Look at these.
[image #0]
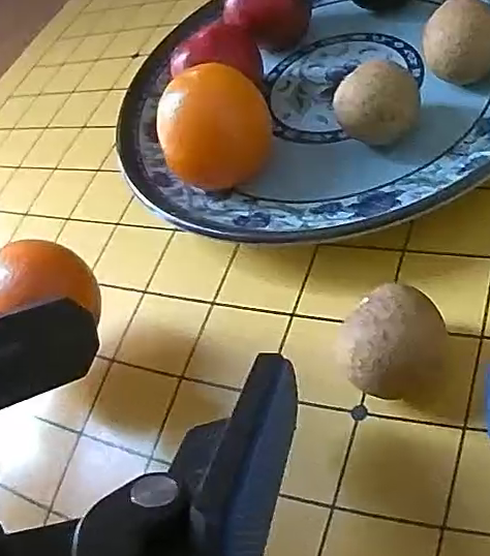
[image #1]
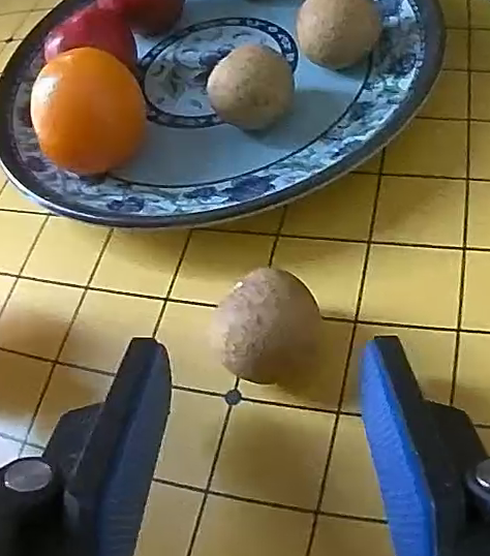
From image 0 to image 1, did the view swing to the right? Yes
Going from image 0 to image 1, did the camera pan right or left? Right
